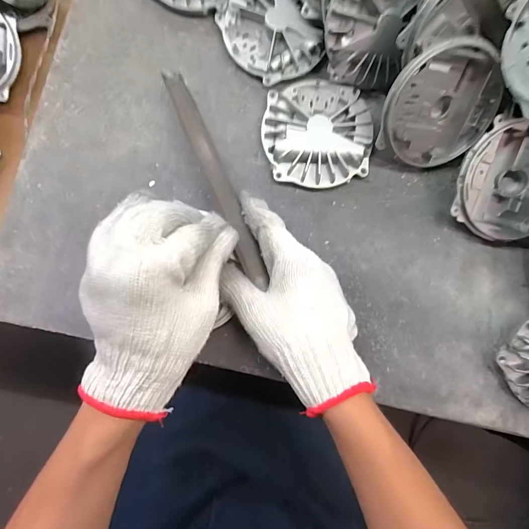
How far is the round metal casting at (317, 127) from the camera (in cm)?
36.5
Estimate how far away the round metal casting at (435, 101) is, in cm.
33.9
